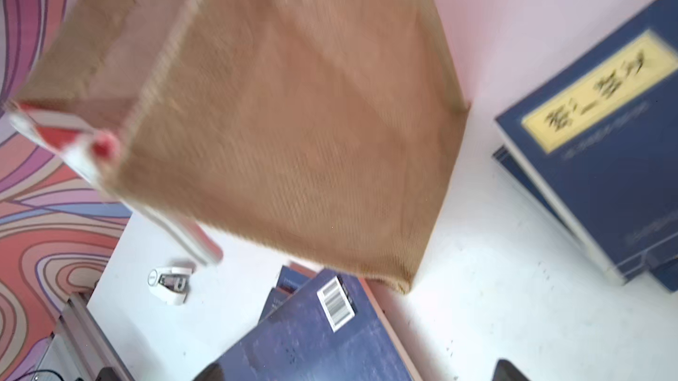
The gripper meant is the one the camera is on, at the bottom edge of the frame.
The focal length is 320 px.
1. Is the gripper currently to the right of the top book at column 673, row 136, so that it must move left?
no
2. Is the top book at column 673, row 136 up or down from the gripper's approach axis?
up
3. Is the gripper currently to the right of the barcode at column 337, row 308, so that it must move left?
yes
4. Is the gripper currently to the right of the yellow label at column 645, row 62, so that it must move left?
no
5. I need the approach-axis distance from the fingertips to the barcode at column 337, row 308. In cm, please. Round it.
16 cm
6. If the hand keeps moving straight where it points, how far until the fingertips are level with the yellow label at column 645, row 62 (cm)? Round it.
17 cm
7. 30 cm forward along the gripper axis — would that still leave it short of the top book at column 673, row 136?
no
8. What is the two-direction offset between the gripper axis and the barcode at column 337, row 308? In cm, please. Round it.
2 cm to the left; 13 cm down
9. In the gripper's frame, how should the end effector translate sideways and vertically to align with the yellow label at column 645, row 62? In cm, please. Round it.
19 cm to the right; 7 cm up
